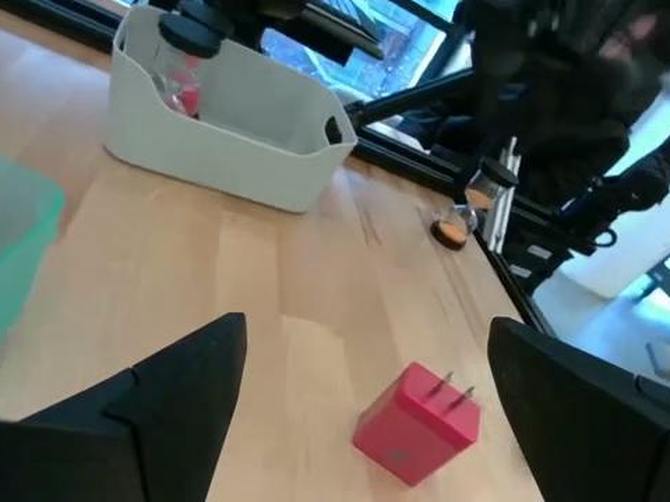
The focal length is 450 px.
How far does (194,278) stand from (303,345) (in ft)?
0.273

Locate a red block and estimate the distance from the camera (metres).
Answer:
(415, 421), 0.234 metres

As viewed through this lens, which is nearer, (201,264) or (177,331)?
(177,331)

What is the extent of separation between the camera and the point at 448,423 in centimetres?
22.8

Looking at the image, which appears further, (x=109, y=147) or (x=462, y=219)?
(x=462, y=219)

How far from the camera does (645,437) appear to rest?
0.199ft

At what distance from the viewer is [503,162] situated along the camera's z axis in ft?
1.963

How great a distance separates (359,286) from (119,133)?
0.218 metres

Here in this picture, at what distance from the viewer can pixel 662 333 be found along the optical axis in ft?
10.713

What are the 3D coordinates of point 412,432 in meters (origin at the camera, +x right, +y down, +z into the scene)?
(0.041, 0.096, 0.237)

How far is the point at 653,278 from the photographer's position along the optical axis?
329.1 centimetres

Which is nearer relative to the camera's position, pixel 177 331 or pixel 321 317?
pixel 177 331

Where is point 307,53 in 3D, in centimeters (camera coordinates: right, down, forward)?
(-5.4, -38.9, 89.0)

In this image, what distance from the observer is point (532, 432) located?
0.087 m

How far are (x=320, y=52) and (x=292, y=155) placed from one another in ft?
1.951

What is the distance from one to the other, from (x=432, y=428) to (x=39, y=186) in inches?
8.63

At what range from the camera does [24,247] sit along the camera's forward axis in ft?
0.565

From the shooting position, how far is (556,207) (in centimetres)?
77.4
